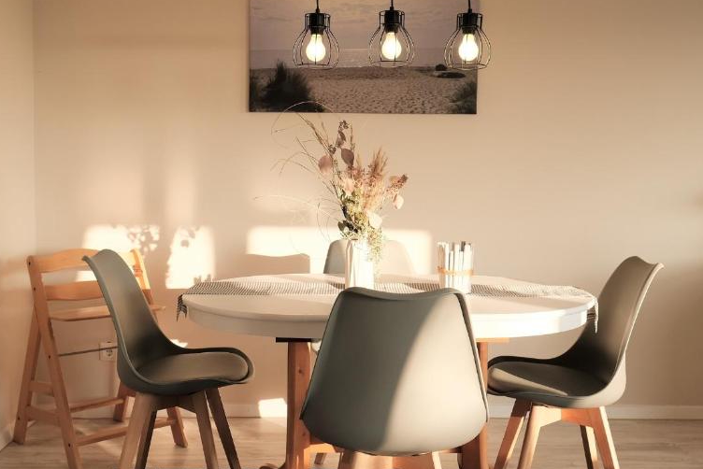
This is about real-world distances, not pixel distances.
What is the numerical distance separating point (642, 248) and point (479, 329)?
1.98 m

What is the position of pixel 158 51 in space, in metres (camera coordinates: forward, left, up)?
(3.90, 0.93, 0.88)

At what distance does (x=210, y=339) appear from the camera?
4.01 meters

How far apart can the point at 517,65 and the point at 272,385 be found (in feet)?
6.46

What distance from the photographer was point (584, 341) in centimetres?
309

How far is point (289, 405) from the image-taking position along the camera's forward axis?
9.10ft

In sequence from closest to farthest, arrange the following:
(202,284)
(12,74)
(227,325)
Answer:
(227,325) → (202,284) → (12,74)

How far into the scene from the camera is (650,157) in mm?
4034

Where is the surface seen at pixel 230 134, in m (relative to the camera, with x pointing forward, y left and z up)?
(3.94, 0.59, 0.49)

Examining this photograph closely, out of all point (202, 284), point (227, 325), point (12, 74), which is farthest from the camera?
point (12, 74)

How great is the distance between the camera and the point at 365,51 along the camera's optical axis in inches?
154

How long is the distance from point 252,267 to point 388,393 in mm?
1986

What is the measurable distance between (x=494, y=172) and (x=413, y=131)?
0.44 m

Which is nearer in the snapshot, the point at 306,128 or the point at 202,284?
the point at 202,284

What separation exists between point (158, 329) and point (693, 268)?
8.56ft

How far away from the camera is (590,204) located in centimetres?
404

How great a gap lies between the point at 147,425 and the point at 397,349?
1.42 meters

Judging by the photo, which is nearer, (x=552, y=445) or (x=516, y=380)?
(x=516, y=380)

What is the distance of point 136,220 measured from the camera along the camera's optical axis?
13.0 ft

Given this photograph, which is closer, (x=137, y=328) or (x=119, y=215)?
(x=137, y=328)

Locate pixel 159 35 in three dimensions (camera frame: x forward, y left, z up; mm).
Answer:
(3897, 927, 963)

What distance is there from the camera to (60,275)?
13.0 feet

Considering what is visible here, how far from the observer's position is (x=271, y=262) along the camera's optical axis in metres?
4.01
